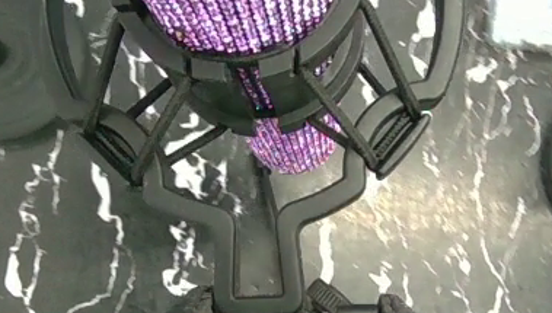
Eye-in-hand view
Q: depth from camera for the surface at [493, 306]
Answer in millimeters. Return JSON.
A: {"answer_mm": 404}
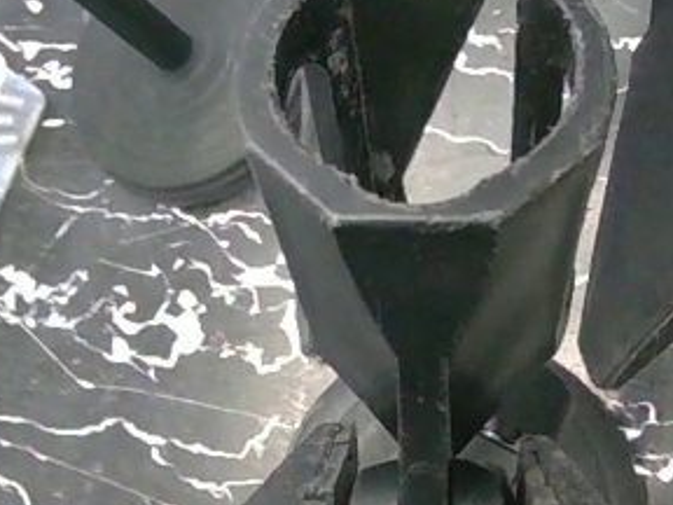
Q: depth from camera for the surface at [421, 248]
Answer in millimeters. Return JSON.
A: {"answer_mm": 99}
